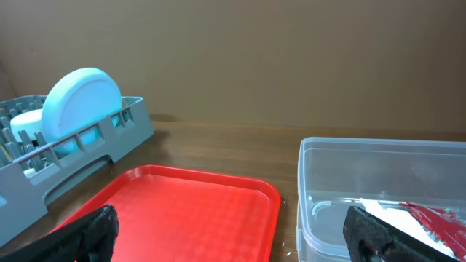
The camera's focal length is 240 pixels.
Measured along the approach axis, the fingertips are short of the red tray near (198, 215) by 19.4 cm.
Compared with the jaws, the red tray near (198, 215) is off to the left.
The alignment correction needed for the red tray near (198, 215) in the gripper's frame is 5.0 cm to the left and 19.1 cm down.
